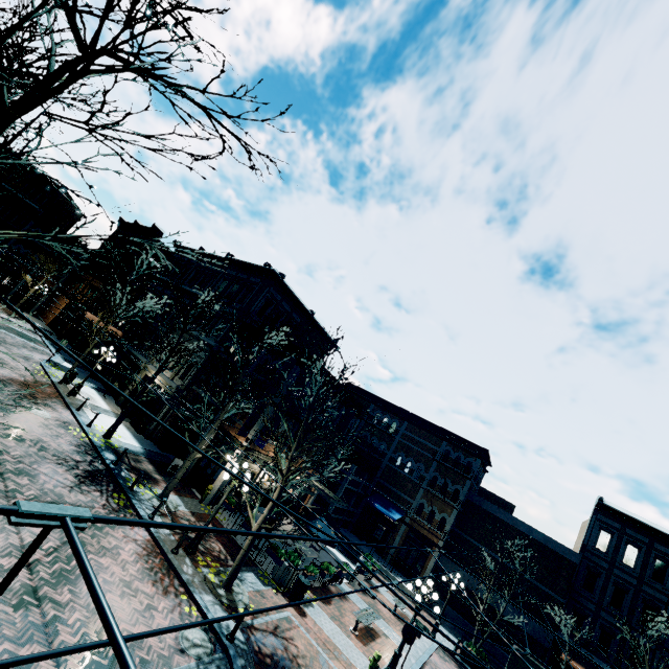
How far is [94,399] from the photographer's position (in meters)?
22.8

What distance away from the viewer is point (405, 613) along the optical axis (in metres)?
20.6

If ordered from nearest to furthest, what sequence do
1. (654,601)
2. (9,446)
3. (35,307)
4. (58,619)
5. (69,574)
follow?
(58,619)
(69,574)
(9,446)
(654,601)
(35,307)

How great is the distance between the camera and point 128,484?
47.7 ft

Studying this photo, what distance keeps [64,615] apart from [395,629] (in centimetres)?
1635

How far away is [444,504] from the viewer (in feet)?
90.9

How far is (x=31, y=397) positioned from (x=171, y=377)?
7546mm

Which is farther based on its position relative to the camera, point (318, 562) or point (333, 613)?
point (318, 562)

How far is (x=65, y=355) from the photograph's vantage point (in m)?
29.2

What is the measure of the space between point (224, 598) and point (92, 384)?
857 inches

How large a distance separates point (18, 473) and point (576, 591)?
34251 millimetres

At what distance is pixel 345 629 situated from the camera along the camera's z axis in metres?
14.3

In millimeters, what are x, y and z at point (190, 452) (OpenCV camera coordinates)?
(-6768, 5537, 15750)

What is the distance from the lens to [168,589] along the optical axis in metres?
10.4

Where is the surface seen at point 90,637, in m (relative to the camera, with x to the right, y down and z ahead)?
(-5.45, 6.75, 7.46)

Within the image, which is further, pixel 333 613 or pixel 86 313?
pixel 86 313

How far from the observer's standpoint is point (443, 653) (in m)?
18.7

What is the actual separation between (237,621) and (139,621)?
2684 millimetres

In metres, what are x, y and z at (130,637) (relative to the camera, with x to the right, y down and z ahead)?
(-0.99, 1.46, 1.61)

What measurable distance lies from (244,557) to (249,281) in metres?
18.6

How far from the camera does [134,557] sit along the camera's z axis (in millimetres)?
10750

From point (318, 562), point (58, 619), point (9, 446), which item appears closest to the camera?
point (58, 619)

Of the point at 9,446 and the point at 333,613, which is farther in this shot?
the point at 333,613
